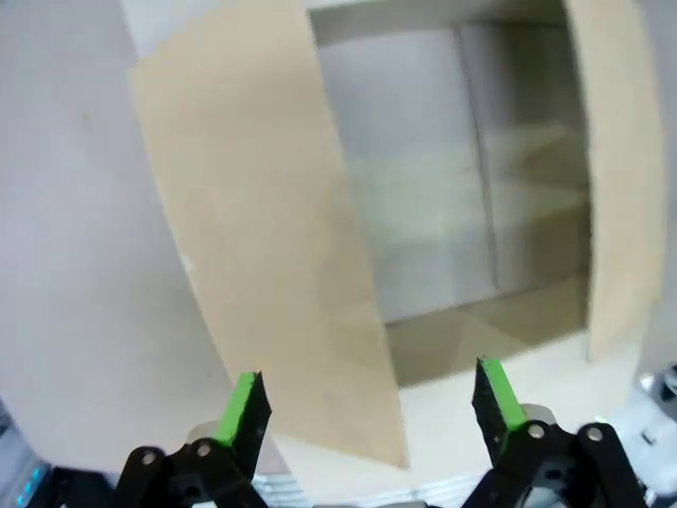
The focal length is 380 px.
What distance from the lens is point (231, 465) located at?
0.090m

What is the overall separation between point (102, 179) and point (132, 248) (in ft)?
0.213

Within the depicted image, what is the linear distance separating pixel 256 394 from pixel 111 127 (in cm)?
25.9

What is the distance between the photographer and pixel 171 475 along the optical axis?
8.9 cm

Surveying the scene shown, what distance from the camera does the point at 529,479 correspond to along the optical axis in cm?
7.5

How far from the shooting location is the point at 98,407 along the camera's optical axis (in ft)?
1.079

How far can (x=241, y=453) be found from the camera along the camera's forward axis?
0.345 ft

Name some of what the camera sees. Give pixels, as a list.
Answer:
- box [274, 242]

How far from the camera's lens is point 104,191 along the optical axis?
279 mm

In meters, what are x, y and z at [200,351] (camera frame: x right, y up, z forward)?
(-0.121, -0.083, 0.337)

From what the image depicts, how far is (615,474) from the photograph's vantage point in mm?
65

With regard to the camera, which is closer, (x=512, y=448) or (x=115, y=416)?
(x=512, y=448)

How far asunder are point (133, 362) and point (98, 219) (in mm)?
138

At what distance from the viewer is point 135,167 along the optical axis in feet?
0.922

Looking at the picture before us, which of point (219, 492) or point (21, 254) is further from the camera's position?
point (21, 254)

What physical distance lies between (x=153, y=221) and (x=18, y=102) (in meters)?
0.177

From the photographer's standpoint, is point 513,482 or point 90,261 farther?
point 90,261

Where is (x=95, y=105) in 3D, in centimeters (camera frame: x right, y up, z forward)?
(-19.3, 13.0, 25.8)
